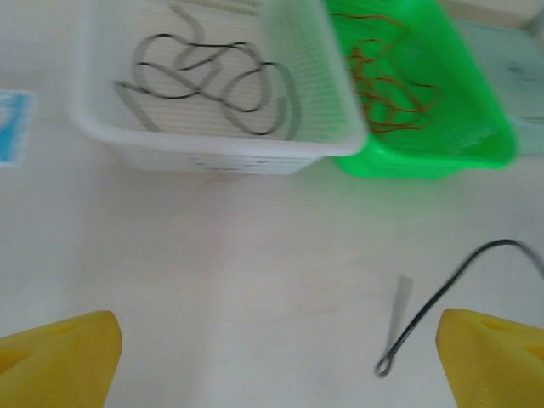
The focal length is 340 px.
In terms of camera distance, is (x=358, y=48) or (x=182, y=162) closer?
(x=182, y=162)

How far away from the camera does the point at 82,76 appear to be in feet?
0.85

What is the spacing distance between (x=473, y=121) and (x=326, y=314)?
1.182 feet

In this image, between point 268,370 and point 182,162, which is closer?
point 268,370

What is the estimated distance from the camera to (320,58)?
39.5cm

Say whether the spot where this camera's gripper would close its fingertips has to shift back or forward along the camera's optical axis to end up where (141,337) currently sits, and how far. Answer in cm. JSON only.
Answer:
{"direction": "forward", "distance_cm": 19.1}

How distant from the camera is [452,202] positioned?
49.0 cm

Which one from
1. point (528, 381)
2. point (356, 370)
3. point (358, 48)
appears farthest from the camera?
point (358, 48)

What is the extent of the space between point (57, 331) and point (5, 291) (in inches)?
10.04

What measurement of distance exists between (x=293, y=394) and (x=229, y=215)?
185 millimetres

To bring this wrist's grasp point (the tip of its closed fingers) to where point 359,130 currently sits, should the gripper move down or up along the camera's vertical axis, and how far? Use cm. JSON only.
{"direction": "up", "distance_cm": 10.8}

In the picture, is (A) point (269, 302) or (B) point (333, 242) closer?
(A) point (269, 302)

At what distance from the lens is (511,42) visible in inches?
23.93

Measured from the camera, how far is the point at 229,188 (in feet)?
1.24

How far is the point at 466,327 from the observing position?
8.1 centimetres

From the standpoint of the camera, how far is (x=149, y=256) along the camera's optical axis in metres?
0.32

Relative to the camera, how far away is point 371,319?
0.36 meters

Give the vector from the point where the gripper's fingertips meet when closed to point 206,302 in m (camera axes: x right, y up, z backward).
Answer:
(-0.064, -0.058, -0.221)

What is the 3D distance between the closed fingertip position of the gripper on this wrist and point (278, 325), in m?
0.25

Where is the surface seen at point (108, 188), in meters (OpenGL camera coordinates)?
(-0.165, 0.015, -0.334)

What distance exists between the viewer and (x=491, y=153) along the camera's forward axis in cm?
44.5

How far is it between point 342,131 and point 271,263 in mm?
158

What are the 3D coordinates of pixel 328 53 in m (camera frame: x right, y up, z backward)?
(0.065, 0.174, -0.385)

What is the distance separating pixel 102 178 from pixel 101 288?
0.11 m

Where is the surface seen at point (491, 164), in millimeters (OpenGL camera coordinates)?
(267, 48, -403)

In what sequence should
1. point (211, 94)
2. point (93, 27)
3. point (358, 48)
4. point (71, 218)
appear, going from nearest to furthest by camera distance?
point (93, 27) < point (71, 218) < point (211, 94) < point (358, 48)

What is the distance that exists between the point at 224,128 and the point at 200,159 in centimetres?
9.5
